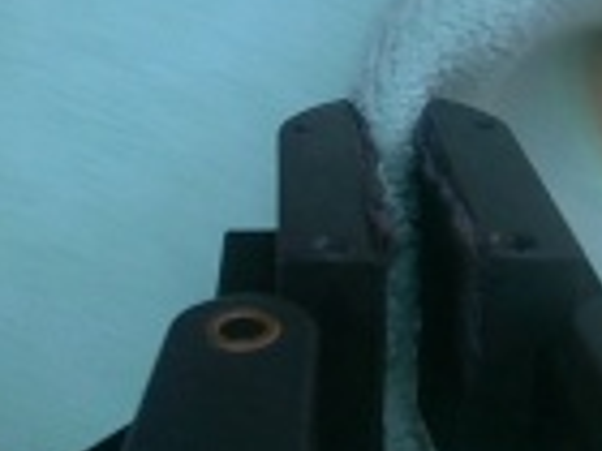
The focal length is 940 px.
- Camera-to-cloth at (88, 100) range, in meters?
- Roughly 0.174 m from the viewpoint.
- Camera-to-point at (165, 23) range, in meters?
- Roughly 0.178 m from the viewpoint.
- Camera-to-point at (6, 75) range, in meters?
- Roughly 0.178 m from the viewpoint.
